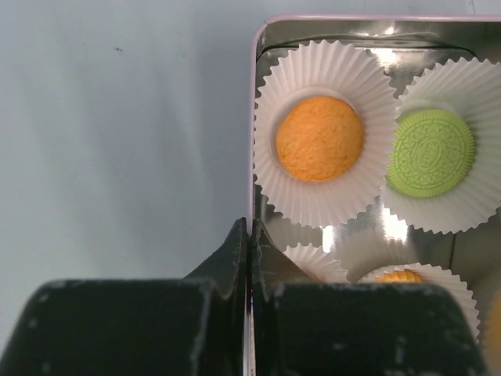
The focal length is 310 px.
* **the round orange cookie near [318, 140] z distance from camera (centimetres):** 14.6
* **breadth of the round orange cookie near [318, 140] (centimetres):** 4.2
